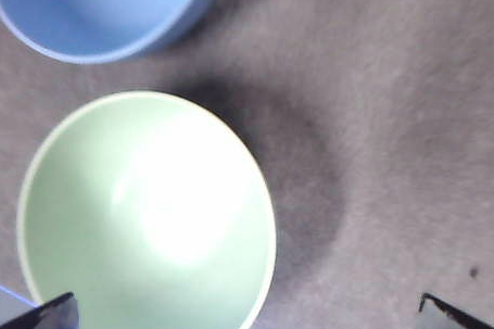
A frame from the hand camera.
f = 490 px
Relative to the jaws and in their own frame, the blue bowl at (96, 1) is 9.0 cm to the left, 8.3 cm up and 19.7 cm forward.
